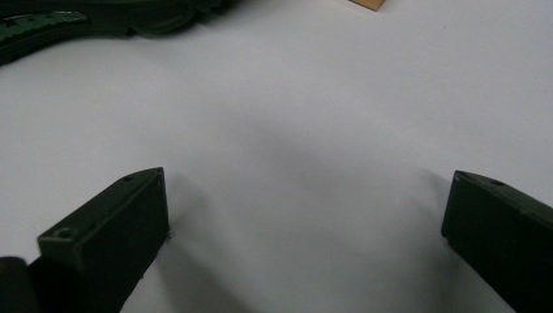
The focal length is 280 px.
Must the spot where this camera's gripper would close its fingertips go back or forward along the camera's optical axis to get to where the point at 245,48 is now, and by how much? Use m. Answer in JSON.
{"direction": "forward", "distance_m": 0.024}

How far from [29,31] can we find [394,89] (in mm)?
175

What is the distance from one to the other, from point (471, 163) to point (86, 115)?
5.56 inches

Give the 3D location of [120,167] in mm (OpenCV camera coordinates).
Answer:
(-53, 4, 97)

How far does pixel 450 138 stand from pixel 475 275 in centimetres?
5.7

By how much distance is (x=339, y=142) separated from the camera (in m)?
0.114

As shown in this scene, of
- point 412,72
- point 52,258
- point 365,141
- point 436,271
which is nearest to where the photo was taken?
point 52,258

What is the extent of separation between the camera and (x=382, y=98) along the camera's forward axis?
0.406ft

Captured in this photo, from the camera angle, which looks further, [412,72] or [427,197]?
[412,72]

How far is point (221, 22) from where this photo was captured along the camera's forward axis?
14.6 centimetres

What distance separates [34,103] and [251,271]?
10.8 cm

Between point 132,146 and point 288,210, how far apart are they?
60 millimetres

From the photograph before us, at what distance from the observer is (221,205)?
0.336 feet

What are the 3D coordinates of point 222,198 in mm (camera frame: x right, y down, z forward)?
(-20, 16, 104)

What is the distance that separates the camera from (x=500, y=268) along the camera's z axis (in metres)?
0.064

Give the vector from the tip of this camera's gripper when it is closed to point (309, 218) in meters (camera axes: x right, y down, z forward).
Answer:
(0.003, 0.015, -0.013)

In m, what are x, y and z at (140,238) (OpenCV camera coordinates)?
(-0.034, 0.020, 0.070)

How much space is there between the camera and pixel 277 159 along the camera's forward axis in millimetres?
110

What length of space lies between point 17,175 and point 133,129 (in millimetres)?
41

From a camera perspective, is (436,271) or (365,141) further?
(365,141)

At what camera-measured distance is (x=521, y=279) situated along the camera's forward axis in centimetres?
5.9

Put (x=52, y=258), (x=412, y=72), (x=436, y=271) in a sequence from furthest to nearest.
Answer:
(x=412, y=72) → (x=436, y=271) → (x=52, y=258)

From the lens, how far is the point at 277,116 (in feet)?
0.389

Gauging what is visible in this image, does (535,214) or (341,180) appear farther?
(341,180)

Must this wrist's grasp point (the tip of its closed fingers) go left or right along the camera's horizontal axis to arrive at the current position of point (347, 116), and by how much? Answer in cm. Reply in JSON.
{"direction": "right", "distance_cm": 2.1}

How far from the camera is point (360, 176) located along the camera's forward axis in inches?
3.82

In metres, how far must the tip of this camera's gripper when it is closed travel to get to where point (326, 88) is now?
0.041
